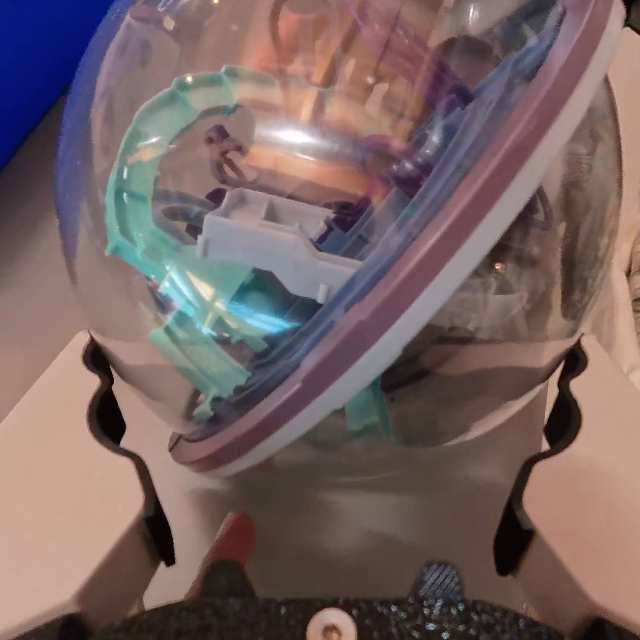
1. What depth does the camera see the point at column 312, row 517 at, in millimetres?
176 millimetres
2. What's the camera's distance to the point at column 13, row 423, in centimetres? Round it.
9 centimetres
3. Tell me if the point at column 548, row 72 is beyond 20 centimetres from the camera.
No
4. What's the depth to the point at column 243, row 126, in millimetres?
80 millimetres
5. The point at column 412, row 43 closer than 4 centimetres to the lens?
No
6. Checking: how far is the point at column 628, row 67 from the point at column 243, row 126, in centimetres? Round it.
14 centimetres
